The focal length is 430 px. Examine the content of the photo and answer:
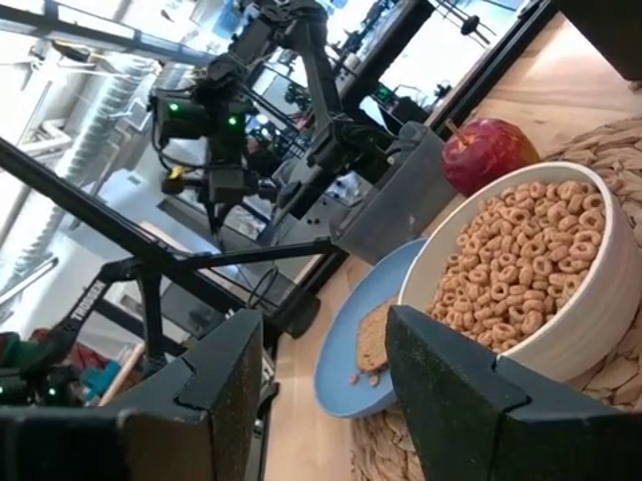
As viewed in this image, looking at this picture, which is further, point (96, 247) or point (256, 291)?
point (96, 247)

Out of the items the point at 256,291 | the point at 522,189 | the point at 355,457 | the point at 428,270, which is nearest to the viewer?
the point at 522,189

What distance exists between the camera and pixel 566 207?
25.5cm

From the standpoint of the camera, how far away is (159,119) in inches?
23.03

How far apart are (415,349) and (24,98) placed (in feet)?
14.887

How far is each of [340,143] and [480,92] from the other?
0.785 ft

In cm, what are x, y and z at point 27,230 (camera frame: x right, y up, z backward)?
(-290.0, 9.9, -406.7)

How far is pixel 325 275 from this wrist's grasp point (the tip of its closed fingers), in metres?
0.690

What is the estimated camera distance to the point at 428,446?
0.284 feet

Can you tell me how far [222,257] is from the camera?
0.777 metres

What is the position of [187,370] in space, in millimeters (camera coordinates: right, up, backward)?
(-22, -21, -69)

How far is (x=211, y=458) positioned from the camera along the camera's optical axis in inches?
2.37

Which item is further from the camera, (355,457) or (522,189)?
(355,457)

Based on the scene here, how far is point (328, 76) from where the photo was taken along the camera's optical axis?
739 millimetres

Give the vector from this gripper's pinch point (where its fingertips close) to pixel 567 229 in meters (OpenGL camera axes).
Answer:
(0.131, 0.026, -0.135)

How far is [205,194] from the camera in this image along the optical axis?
66.4cm

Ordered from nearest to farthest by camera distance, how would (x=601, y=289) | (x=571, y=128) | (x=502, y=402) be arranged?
(x=502, y=402), (x=601, y=289), (x=571, y=128)

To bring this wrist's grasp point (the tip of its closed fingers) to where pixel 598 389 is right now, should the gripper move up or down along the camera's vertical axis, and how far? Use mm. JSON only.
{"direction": "down", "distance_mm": 62}

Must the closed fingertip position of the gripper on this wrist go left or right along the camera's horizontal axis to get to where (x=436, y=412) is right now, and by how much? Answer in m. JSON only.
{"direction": "right", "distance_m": 0.020}

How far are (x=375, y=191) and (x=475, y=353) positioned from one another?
54.1 cm

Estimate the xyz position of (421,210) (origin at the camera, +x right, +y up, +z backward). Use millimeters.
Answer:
(131, 39, -584)

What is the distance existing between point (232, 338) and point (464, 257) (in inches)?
10.29

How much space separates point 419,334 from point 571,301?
0.149m

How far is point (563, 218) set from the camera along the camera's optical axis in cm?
25.2

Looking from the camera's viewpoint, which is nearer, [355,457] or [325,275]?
[355,457]

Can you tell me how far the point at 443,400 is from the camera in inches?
3.19
